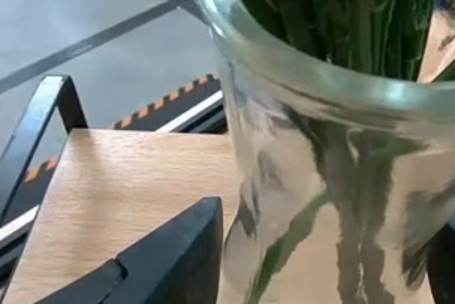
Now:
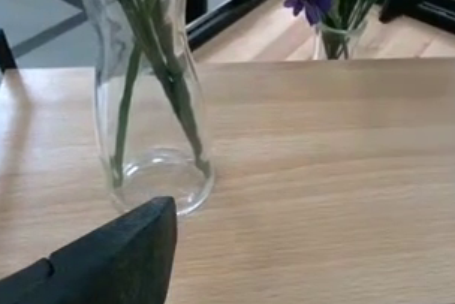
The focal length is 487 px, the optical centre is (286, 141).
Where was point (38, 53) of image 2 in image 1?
[124, 39]
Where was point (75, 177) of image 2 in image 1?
out of view
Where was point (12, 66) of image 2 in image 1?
[81, 125]
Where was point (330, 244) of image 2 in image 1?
out of view
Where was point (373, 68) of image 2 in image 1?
out of view
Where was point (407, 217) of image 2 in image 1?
out of view
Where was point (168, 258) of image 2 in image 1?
on the gripper
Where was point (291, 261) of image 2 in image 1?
out of view
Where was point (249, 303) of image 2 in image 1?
out of view
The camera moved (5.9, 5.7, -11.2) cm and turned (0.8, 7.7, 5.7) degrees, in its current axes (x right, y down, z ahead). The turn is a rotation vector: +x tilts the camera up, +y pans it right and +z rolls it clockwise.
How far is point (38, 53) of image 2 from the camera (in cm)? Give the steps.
Same point in image 1: (124, 39)
Lens distortion: small
Corrected for the turn = (124, 39) rotated by (-0.8, -7.7, -5.7) degrees = (38, 61)
Disparity in y = 61 - 53 = 8 px, too small to triangulate
Depth by eye ~ 191.2 cm
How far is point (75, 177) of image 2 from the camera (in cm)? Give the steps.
Same point in image 1: out of view, so can't triangulate
Depth by eye ~ 26.8 cm
